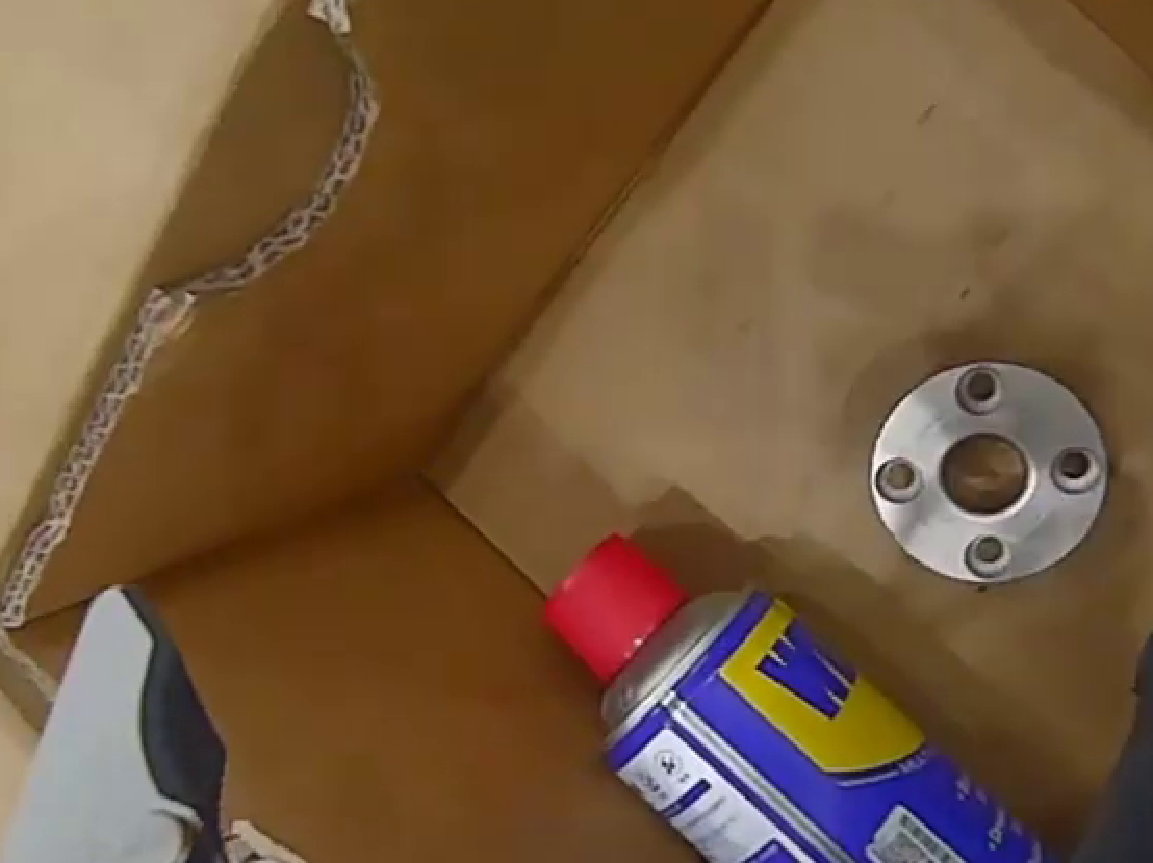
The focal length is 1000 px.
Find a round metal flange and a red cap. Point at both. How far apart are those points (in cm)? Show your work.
Round metal flange: pixel (993, 466), depth ≈ 26.3 cm
Red cap: pixel (615, 604), depth ≈ 27.6 cm
Difference across the image ≈ 10.8 cm
Depth difference = 27.6 - 26.3 = 1.3 cm
Distance = √(difference across the image² + depth difference²) = √(10.8² + 1.3²) = 10.9 cm
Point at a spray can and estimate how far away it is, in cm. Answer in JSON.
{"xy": [771, 755], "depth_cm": 25.0}
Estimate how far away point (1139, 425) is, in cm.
25.5
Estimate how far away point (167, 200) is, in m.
0.155
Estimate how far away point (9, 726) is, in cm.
19.0
